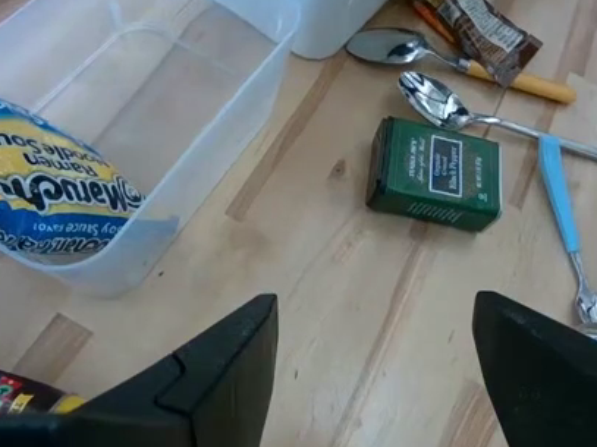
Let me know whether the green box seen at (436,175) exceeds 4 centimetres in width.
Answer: Yes
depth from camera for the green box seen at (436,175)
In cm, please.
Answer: 30.0
